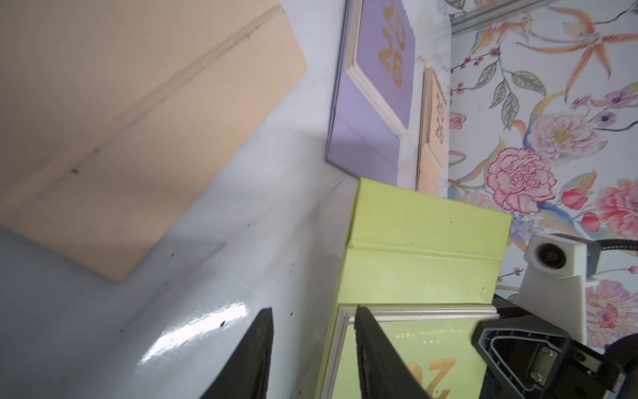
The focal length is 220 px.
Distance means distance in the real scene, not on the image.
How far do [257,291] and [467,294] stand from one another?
0.492ft

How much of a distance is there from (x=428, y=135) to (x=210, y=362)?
15.83 inches

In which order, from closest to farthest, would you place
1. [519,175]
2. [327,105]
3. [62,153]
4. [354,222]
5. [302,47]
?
[62,153], [354,222], [302,47], [327,105], [519,175]

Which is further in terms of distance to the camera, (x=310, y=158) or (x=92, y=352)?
(x=310, y=158)

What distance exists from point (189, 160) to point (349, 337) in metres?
0.120

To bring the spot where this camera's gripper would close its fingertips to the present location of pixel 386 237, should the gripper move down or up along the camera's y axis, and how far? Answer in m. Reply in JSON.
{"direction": "up", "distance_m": 0.026}

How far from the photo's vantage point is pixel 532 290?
20.1 cm

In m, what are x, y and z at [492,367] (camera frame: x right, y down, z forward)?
(0.131, 0.121, 0.166)

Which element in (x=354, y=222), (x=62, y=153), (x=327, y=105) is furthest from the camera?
(x=327, y=105)

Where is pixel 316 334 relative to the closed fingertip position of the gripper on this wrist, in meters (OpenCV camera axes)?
(0.000, 0.050, 0.076)

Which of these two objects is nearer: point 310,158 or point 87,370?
point 87,370

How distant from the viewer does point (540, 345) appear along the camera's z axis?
6.77 inches

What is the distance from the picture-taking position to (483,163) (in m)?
0.619

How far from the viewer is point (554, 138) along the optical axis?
0.534 meters

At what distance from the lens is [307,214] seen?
0.528ft

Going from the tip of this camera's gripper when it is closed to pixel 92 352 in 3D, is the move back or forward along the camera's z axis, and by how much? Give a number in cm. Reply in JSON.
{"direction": "back", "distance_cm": 1.9}

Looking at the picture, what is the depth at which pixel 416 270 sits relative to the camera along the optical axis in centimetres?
14.6

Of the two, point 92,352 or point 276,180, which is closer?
point 92,352

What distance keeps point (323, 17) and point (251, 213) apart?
153mm

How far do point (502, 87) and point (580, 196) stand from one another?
0.998 ft

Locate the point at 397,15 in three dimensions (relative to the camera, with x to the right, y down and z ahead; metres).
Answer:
(0.093, -0.191, 0.255)

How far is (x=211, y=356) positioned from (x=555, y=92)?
0.816m

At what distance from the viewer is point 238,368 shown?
0.064 metres

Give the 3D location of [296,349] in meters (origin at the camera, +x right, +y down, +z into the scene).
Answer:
(-0.013, 0.100, 0.155)

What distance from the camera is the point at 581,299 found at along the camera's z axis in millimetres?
175

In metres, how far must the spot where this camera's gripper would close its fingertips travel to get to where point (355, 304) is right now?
0.047

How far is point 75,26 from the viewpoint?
0.229 ft
